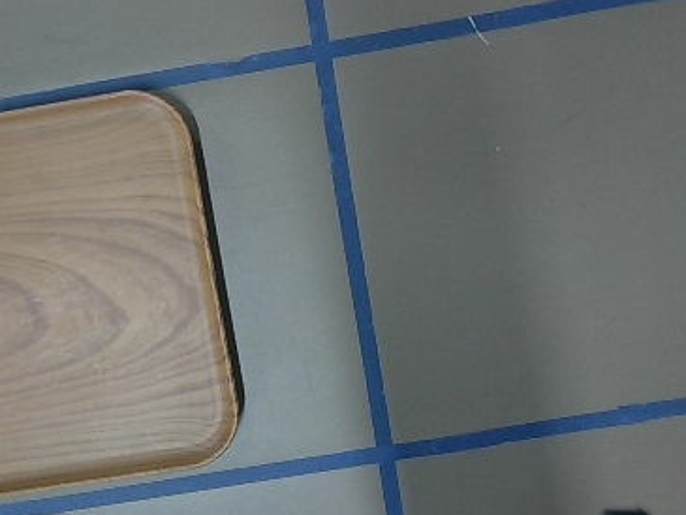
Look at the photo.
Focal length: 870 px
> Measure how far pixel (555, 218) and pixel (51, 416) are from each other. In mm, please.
It comes to 317 mm.
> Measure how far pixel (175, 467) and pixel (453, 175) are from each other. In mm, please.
It comes to 234 mm.
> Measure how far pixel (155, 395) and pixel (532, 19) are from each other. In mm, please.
It comes to 306 mm.
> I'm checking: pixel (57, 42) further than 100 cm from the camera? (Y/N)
N
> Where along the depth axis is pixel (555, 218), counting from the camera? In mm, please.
Around 512 mm.
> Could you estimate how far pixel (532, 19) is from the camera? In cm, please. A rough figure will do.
Estimated at 49 cm.
